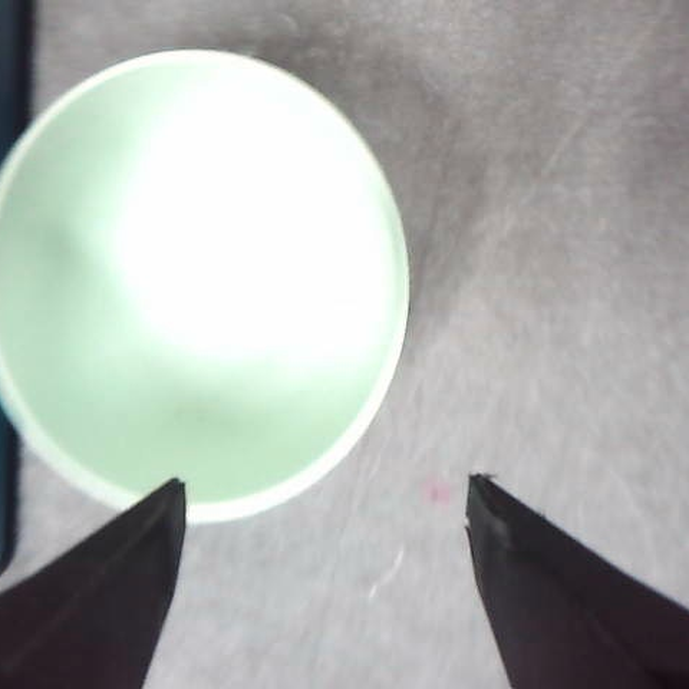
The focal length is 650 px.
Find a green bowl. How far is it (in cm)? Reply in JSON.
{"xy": [193, 280], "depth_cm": 25.2}
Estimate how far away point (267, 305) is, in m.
0.246
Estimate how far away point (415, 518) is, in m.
0.239
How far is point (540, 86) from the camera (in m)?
0.218
